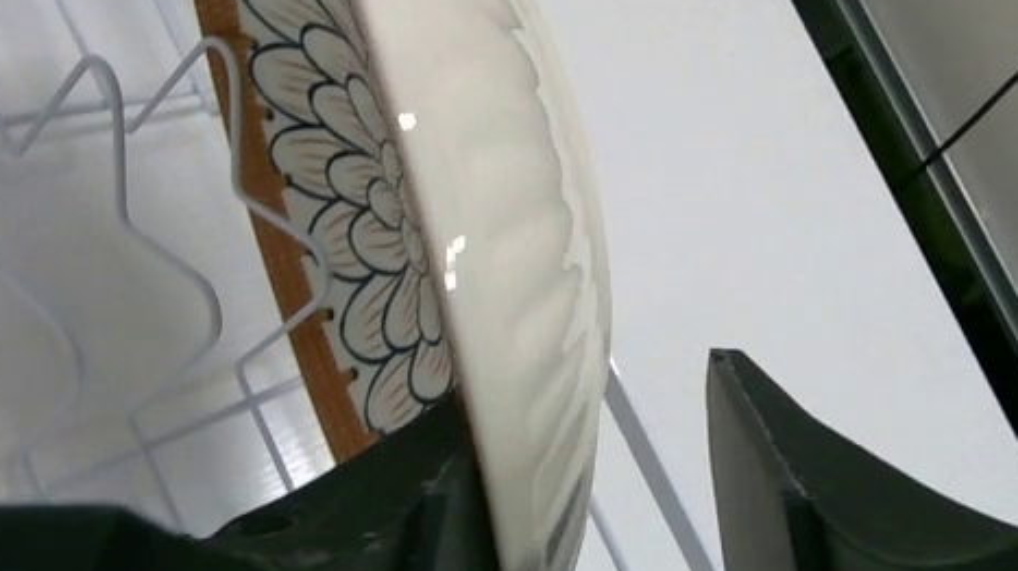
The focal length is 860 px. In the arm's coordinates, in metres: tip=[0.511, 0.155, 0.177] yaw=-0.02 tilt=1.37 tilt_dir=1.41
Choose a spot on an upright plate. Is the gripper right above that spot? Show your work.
Upright plate: at (417, 149)
Spot straight below the gripper: (318, 524)
Offset right in the picture ~ -0.053 m, after correcting for the viewing angle (in raw pixels, the point is right of the landing spot)
Offset up in the picture ~ -0.001 m
Picture right, in the arm's axes = (cos(yaw), sin(yaw)) = (cos(-0.02), sin(-0.02)) = (1.000, -0.020)
Picture up, in the arm's axes = (-sin(yaw), cos(yaw)) = (0.020, 1.000)
Move = offset right * picture right + offset up * picture up = -0.053 * (1.000, -0.020) + (-0.001) * (0.020, 1.000) = (-0.053, 0.000) m
New position = tip + move = (0.511, 0.155) + (-0.053, 0.000) = (0.458, 0.155) m
Length of the move = sqrt((-0.053)**2 + 0.000**2) = 0.053 m
Lined up (within 0.02 m)? 0.053 >= 0.02, so no
